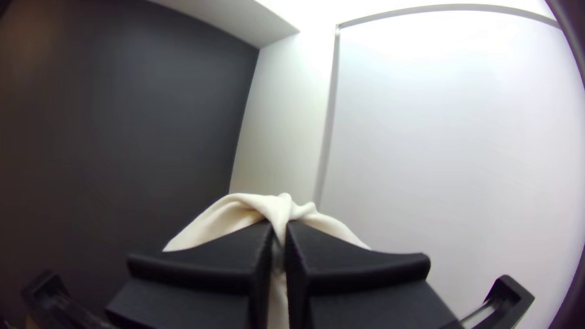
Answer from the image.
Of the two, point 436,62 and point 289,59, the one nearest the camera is point 436,62.
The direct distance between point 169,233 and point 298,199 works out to 64.0 centimetres.
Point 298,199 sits 77.9 centimetres from the camera.
